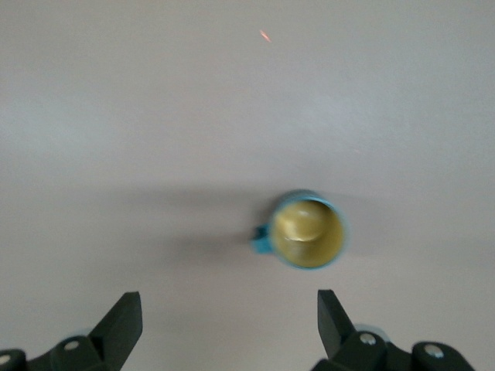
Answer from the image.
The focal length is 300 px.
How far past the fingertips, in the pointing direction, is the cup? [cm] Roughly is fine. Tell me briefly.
Still 24 centimeters.

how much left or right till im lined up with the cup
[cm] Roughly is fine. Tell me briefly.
Approximately 9 centimeters to the right.

